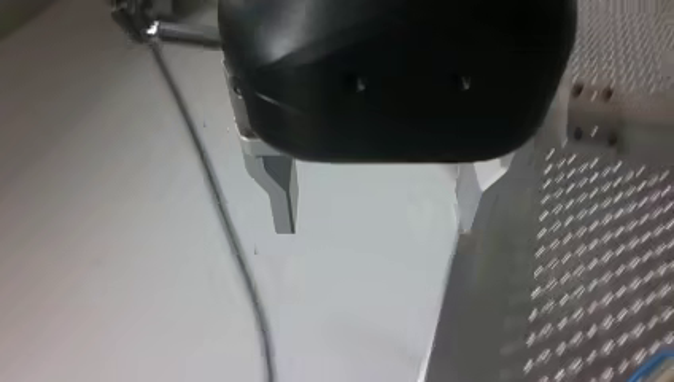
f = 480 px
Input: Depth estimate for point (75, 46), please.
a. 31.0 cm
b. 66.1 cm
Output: b
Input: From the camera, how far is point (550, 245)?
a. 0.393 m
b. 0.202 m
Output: a
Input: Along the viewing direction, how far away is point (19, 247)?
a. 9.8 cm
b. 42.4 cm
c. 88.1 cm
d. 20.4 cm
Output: b
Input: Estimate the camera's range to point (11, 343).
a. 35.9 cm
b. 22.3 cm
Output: a
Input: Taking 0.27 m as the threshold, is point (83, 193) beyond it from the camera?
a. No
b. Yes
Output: b
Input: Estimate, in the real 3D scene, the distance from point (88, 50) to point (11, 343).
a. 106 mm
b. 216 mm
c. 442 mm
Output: c
